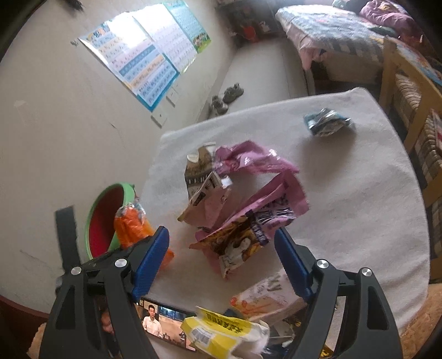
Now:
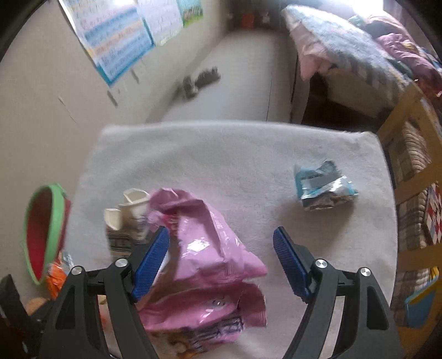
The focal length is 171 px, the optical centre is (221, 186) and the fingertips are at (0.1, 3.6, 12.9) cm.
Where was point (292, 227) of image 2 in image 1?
[312, 153]
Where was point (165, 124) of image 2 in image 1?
[210, 120]
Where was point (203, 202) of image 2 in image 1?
[250, 141]
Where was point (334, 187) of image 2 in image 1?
[327, 115]
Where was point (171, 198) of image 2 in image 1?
[228, 151]
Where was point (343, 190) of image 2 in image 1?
[334, 116]
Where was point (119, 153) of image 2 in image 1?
[179, 144]
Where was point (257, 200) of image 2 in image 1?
[285, 143]
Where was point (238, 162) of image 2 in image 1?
[266, 126]
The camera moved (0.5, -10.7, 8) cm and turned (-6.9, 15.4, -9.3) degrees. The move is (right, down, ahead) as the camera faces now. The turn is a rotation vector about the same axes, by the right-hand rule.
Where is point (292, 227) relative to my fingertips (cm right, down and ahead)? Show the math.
Match in image 1: (312, 153)
Lens distortion: too large to triangulate
Estimated depth ≈ 17.0 cm
Right of the camera ≈ 7.7 cm
Down from the camera ≈ 4.5 cm
Offset = (right, down, depth) - fingertips = (7.7, 4.5, 17.0) - (0.1, 3.6, 12.9) = (7.6, 0.9, 4.1) cm
If I closed now, would that point be between the fingertips? no
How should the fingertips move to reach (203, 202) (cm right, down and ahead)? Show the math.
Match in image 1: (250, 141)
Lens distortion: small
Corrected for the turn = (250, 141) rotated by (6.9, -15.4, 9.3) degrees = (213, 121)
Parallax in y = 121 - 202 = -81 px
Pixels from centre = 121 - 186 = -65 px
Depth = (focal length · move down - pixels from centre · move ahead) / parallax = (171 · (-10.7) - (-65) · 8) / (-81) = (-1829.7 - (-520)) / (-81) = -1309.7 / (-81) = 16.2 cm
Right of the camera = (x - centre x) · depth / focal length = (203 - 221) · 16.2 / 171 = -1.7 cm
Down from the camera = (y - centre y) · depth / focal length = (202 - 186) · 16.2 / 171 = 1.5 cm
Offset = (right, down, depth) - fingertips = (-1.7, 1.5, 16.2) - (0.1, 3.6, 12.9) = (-1.8, -2.1, 3.3) cm
If I closed now, would that point be between the fingertips? no
